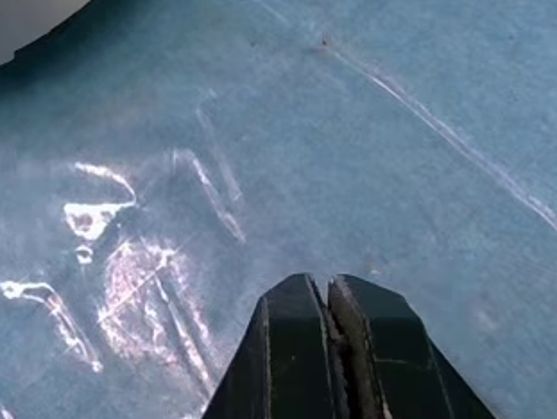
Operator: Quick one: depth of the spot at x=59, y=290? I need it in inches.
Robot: The camera is separated from the spot at x=59, y=290 by 5.1 inches.
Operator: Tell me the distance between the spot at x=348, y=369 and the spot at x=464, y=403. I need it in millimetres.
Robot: From the spot at x=348, y=369 to the spot at x=464, y=403 it is 14 millimetres.
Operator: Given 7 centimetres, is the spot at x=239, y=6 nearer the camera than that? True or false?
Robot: false
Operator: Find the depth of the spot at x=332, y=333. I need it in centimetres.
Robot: In camera coordinates, the spot at x=332, y=333 has a depth of 8.4 centimetres.
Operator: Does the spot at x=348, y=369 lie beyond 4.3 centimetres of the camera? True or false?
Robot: true
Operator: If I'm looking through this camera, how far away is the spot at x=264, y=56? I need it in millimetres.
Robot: From the lens, the spot at x=264, y=56 is about 142 millimetres away.
